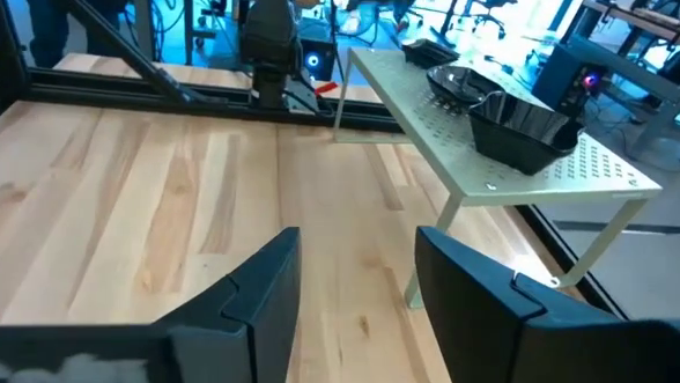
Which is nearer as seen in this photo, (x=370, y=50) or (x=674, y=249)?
(x=370, y=50)

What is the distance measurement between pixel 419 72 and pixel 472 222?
0.214 m

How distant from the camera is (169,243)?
0.388 meters

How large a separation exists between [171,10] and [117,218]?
7.902 ft

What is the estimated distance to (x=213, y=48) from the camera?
2.730m

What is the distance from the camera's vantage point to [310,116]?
0.624m

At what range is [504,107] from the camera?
0.384 m

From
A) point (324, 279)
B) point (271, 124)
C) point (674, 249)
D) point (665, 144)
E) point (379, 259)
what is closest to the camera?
point (324, 279)

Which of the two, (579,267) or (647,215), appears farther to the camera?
(647,215)

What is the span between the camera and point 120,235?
1.256 feet

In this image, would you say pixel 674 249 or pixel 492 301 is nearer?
pixel 492 301

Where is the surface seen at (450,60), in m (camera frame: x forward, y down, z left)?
(0.492, -0.172, -0.145)

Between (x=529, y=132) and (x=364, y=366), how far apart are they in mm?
272

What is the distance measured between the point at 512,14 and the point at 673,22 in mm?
2182

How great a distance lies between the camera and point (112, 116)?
21.39 inches

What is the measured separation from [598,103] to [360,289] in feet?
13.067

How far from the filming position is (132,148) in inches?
19.44

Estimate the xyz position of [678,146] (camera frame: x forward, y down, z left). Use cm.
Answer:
(333.1, -39.8, -297.7)

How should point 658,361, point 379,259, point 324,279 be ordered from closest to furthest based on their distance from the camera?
point 658,361 < point 324,279 < point 379,259

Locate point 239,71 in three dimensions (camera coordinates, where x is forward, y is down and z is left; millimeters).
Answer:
(756, -246, 204)

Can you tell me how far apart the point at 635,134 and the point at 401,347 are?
3.752m

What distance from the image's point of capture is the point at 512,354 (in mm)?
62

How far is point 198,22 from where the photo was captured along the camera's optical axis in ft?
8.931
